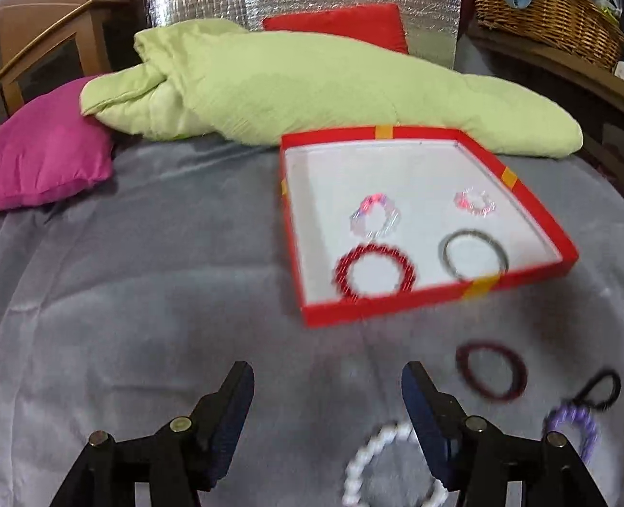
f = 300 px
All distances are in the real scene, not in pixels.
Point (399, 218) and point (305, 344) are 15.0 centimeters apart.
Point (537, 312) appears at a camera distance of 19.0 centimeters.
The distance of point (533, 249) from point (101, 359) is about 41.0 centimeters.
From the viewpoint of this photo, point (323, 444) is 14.4 centimeters away.
